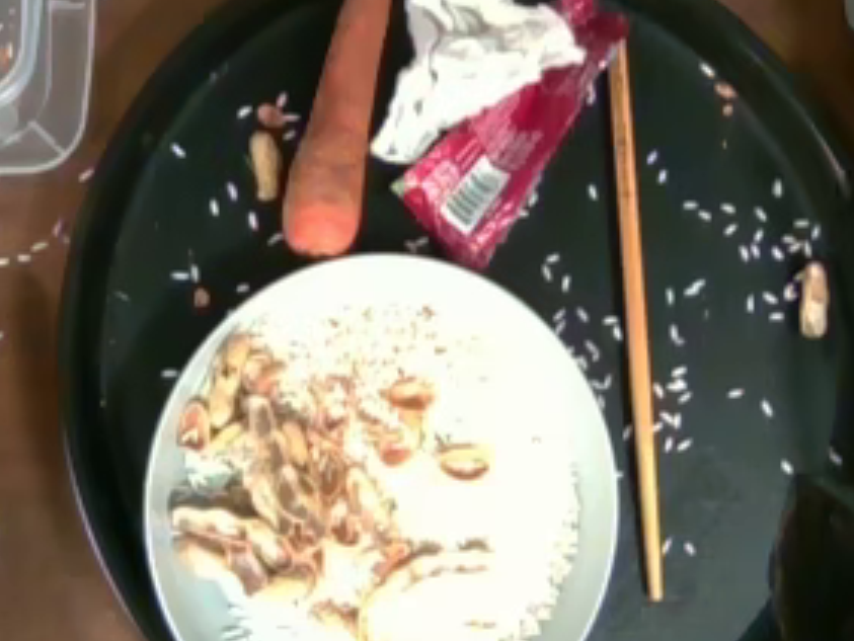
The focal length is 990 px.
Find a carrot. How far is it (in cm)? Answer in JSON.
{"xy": [332, 162], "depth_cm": 38.5}
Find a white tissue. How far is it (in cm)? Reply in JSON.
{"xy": [487, 41], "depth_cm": 40.9}
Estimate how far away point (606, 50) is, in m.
0.435
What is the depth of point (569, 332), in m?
0.421
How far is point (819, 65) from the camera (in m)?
0.478
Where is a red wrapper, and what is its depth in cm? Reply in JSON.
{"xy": [466, 186], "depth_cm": 41.5}
